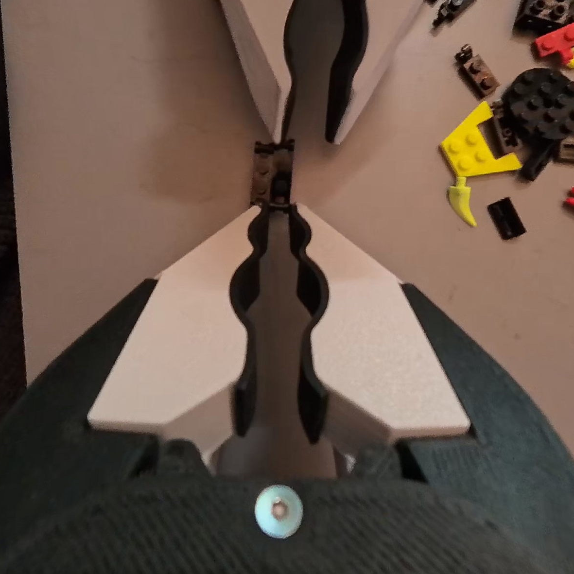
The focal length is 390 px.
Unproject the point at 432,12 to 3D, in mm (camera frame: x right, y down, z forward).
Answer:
(62, -118, 155)

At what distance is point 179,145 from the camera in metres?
0.159

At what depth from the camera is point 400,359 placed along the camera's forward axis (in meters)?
0.078

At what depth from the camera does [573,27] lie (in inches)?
5.74

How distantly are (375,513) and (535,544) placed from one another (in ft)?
0.069

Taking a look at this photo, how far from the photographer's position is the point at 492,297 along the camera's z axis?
164 mm

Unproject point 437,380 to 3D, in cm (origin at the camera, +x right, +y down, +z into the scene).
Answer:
(2.7, 1.6, 7.4)

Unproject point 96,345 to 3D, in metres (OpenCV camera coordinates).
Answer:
(-0.038, 0.011, 0.079)

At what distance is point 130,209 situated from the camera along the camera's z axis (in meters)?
0.161

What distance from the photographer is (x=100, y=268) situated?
0.163 metres

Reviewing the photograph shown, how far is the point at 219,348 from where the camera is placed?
0.079m

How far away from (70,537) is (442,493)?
1.85 inches

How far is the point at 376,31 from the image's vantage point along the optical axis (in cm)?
11.1

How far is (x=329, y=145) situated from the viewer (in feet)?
0.522
